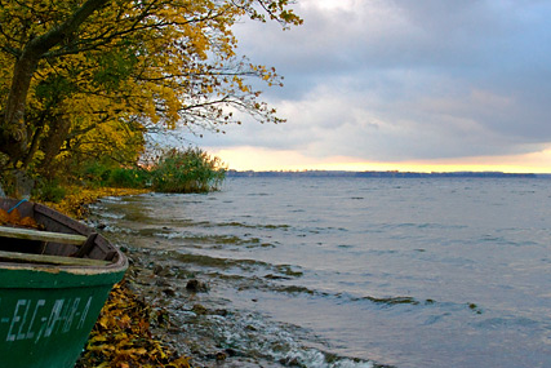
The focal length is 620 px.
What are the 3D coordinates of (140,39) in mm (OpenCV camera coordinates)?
(-2174, -2308, 9762)

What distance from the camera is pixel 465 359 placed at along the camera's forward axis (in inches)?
283

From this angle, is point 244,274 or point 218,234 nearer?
point 244,274

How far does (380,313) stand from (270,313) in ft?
5.44

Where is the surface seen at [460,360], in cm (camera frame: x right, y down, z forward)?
(202, 197, 712)

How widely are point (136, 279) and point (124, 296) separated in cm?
186

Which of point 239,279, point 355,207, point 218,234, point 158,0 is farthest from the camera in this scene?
point 355,207

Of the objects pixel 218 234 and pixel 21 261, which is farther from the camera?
pixel 218 234

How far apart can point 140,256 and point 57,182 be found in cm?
870

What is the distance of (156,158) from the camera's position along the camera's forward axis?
35.2 metres

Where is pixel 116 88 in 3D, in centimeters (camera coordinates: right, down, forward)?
(-321, -193, 1223)

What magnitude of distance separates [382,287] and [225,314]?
12.9 ft

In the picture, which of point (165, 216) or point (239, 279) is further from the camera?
point (165, 216)

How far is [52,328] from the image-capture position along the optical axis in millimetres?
3843

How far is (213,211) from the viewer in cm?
2938

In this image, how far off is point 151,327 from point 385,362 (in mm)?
2744

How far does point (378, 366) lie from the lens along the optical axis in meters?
6.61

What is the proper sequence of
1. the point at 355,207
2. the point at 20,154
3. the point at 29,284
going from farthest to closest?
1. the point at 355,207
2. the point at 20,154
3. the point at 29,284

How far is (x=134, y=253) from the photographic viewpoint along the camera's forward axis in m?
13.2

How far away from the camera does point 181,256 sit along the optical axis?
45.3 feet

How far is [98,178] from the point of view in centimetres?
3519

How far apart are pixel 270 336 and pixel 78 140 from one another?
13.8 metres

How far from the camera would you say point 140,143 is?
22.6m
